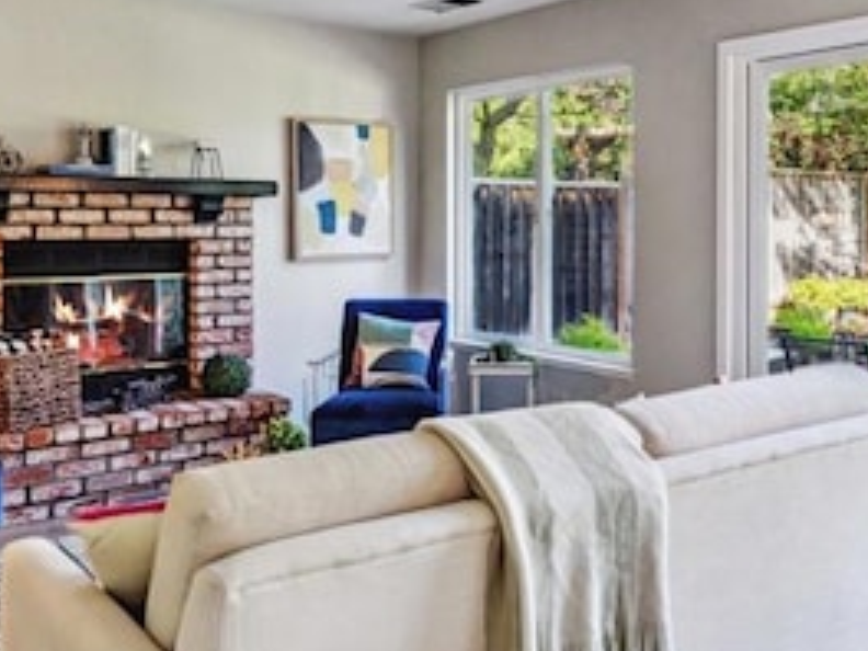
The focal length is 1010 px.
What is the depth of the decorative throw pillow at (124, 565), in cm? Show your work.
Opposite edges: (136, 503), (136, 616)
True size ≈ 20.6 cm
Apparent size = 616 − 503 = 113 px
Depth = focal length × true size ÷ apparent size = 1010 × 20.6 ÷ 113 = 184.1 cm
